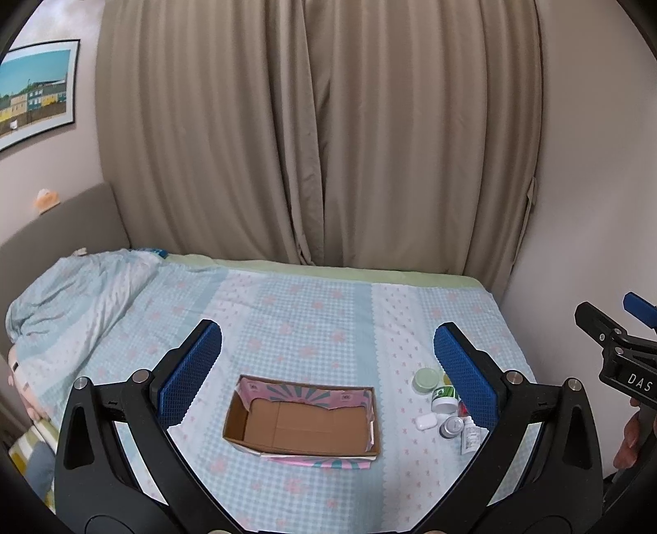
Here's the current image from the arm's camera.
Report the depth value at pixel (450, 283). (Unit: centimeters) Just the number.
98.3

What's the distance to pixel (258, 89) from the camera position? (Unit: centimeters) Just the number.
66.8

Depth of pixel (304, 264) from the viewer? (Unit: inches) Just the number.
43.6

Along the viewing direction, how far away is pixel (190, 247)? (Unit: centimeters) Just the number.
112.4

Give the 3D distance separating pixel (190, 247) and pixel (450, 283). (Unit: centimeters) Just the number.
122.1

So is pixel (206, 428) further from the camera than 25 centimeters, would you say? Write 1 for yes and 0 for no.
1

